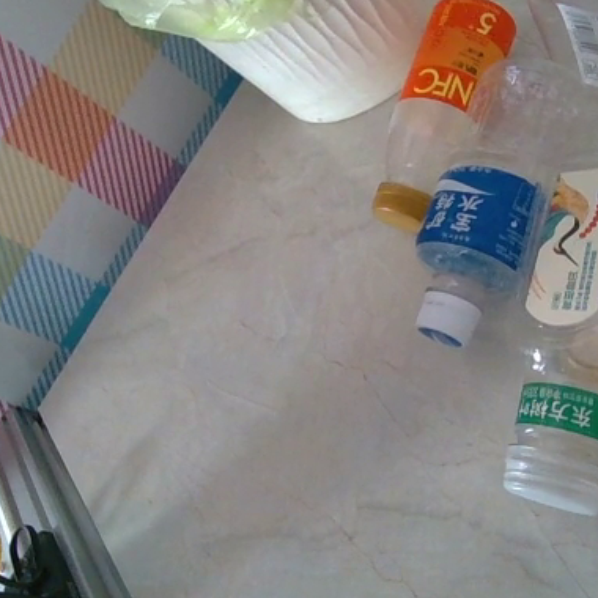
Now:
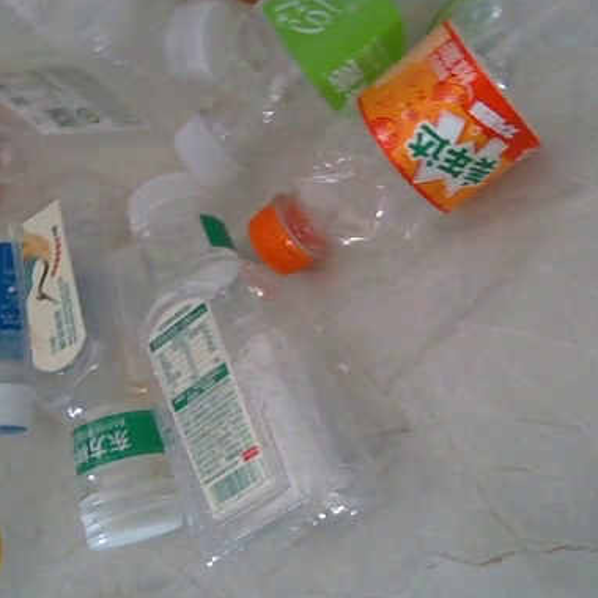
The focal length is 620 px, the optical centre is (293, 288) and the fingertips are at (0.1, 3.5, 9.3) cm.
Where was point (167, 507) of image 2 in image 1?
[585, 493]
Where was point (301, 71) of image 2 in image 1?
out of view
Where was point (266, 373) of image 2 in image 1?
out of view
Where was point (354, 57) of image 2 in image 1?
out of view
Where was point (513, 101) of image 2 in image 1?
out of view
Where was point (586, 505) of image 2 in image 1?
out of view
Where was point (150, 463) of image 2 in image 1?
[589, 447]
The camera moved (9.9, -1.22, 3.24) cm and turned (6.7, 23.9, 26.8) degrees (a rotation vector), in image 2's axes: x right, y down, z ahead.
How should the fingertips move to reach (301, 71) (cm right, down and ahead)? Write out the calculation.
Same point in image 1: out of view, so can't triangulate
Depth ≈ 23.5 cm
Right of the camera = (x - centre x) × depth / focal length = (301 - 293) × 23.5 / 620 = 0.3 cm
Down from the camera = (y - centre y) × depth / focal length = (71 - 288) × 23.5 / 620 = -8.2 cm
From the fingertips = (right, down, depth) - fingertips = (0.3, -8.2, 23.5) - (0.1, 3.5, 9.3) = (0.2, -11.7, 14.2) cm
If I closed now, would that point be between the fingertips? no
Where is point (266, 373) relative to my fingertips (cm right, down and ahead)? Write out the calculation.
Same point in image 1: out of view, so can't triangulate
Depth ≈ 21.1 cm
Right of the camera = (x - centre x) × depth / focal length = (266 - 293) × 21.1 / 620 = -0.9 cm
Down from the camera = (y - centre y) × depth / focal length = (373 - 288) × 21.1 / 620 = 2.9 cm
From the fingertips = (right, down, depth) - fingertips = (-0.9, 2.9, 21.1) - (0.1, 3.5, 9.3) = (-1.0, -0.6, 11.8) cm
If I closed now, would that point be between the fingertips? no
